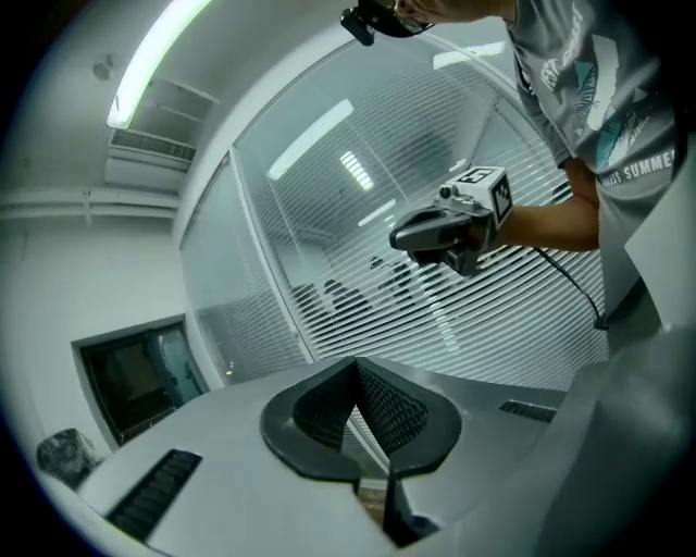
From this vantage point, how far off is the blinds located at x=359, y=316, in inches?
Approximately 20.9 in.
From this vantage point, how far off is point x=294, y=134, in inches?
Approximately 22.2 in.
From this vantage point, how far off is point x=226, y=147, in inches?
Approximately 30.0 in.
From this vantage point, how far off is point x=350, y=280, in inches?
Approximately 21.1 in.
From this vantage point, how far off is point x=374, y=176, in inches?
Approximately 18.4 in.
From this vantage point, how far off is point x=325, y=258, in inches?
Approximately 22.3 in.
